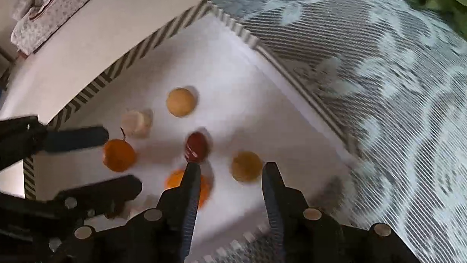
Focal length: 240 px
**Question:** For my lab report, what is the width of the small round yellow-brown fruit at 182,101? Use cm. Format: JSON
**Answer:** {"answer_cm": 2.7}

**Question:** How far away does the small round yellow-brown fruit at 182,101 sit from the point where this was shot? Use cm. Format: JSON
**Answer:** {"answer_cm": 21.9}

